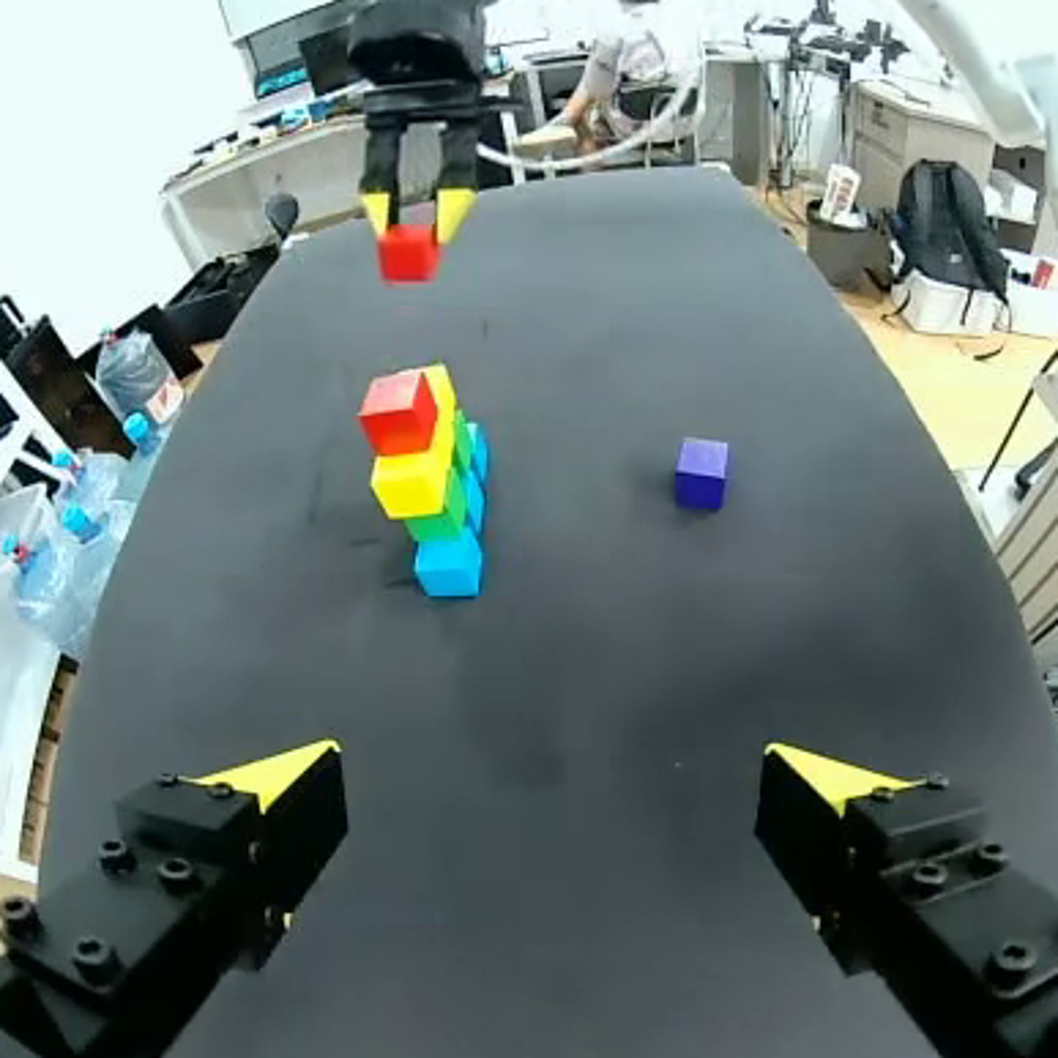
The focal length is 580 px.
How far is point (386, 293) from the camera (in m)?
0.582
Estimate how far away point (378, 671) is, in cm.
31.9
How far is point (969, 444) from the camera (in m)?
1.272
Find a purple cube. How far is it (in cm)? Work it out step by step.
Pixel: (703, 471)
Edge pixels: (701, 441), (701, 512)
Span in the image = 512 - 441 = 71 px
Real span: about 4.4 cm
Depth = focal length * real span / span in the image = 580 * 4.4 / 71 = 35.9 cm
